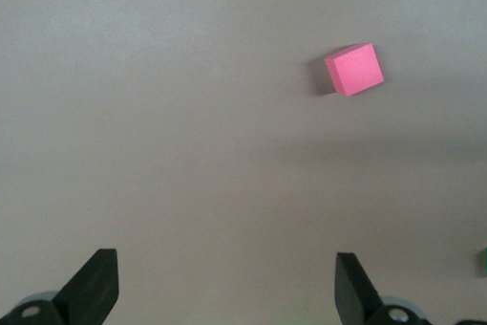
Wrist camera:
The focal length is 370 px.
horizontal and vertical gripper correction for the pink cube - Right by 16.1 cm / up by 12.2 cm.
the pink cube distance to camera - 53.7 cm.
